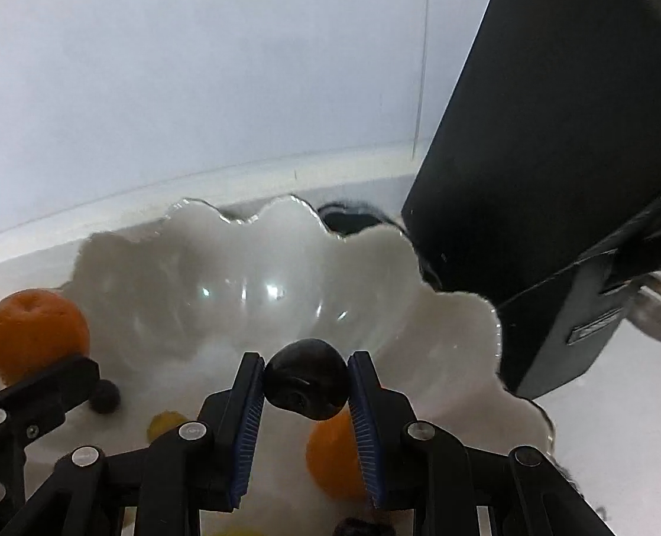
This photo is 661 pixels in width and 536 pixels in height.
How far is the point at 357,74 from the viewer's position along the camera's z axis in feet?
0.716

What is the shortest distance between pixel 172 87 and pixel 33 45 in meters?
0.101

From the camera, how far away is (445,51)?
0.708 ft

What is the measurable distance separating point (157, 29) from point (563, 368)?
304 millimetres

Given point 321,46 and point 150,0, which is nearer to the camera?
point 150,0

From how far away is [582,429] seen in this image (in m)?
0.176

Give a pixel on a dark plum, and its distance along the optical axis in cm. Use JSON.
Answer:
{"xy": [306, 378], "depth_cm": 11.0}

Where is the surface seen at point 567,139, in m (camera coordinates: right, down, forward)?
(0.082, -0.043, 0.100)

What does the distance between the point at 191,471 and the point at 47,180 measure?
0.250m

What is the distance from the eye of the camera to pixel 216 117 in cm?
21.6

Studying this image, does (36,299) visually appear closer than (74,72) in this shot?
Yes

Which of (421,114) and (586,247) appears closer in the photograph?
(586,247)

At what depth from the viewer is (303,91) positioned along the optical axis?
21.9 centimetres

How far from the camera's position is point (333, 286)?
7.97 inches

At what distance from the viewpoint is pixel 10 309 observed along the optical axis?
94mm

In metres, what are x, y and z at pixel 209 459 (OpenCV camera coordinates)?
(-0.027, 0.044, 0.072)

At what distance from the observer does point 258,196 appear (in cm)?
25.5

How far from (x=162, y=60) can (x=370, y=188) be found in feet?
0.571
